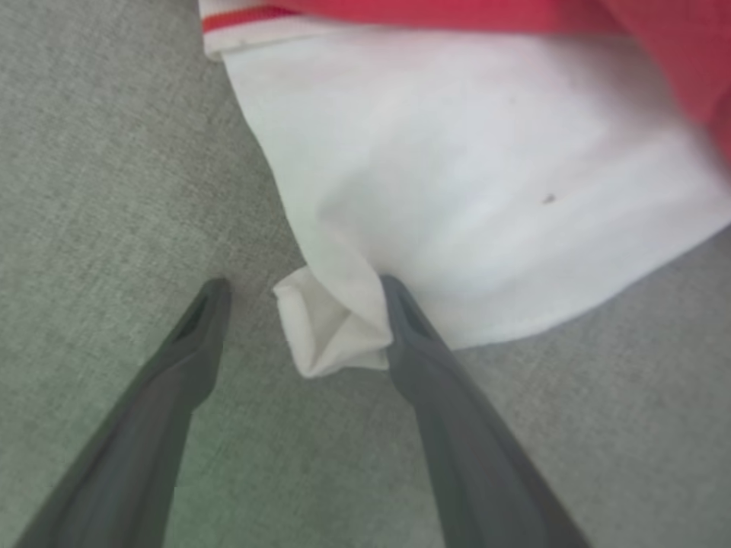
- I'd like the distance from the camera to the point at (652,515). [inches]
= 5.0
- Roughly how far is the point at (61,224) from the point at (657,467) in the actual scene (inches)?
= 7.5
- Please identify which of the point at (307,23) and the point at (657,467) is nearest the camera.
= point at (307,23)
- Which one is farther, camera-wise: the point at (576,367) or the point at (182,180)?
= point at (576,367)
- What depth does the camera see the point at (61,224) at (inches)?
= 3.4
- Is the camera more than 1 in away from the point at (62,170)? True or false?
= True.
